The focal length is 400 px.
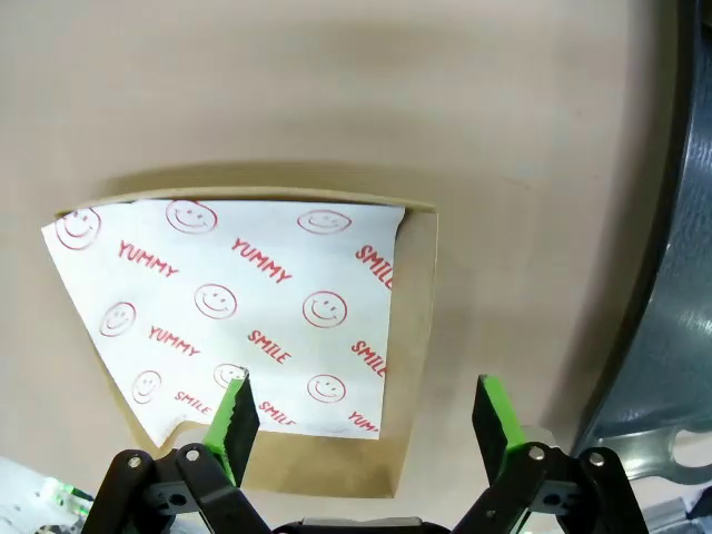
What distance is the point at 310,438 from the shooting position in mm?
199

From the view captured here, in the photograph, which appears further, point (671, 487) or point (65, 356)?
point (671, 487)

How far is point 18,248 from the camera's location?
0.155 metres

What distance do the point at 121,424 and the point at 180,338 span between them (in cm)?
10.3

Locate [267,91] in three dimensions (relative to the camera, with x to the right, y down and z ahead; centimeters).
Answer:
(-3.0, -6.3, 12.5)

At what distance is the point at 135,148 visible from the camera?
5.27 inches

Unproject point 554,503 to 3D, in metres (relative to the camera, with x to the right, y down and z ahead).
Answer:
(0.054, 0.062, 0.090)

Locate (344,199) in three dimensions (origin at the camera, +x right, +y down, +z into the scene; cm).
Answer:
(-0.4, -2.6, 13.3)

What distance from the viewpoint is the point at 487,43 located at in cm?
11.4

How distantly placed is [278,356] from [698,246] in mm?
199

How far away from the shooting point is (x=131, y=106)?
0.126 meters

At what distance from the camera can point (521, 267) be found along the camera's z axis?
151 mm

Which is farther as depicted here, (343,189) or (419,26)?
(343,189)

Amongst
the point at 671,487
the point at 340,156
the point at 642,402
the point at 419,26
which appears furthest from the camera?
the point at 671,487

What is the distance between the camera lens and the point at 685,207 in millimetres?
127

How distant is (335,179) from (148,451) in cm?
16.9

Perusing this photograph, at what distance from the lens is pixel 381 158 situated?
13.5 cm

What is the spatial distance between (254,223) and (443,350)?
0.096 m

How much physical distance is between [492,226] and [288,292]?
8.3cm

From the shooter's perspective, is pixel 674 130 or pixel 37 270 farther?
pixel 37 270

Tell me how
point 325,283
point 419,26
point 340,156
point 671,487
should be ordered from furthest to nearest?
point 671,487 > point 325,283 > point 340,156 > point 419,26

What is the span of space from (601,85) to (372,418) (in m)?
0.178

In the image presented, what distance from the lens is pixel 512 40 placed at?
11.3cm
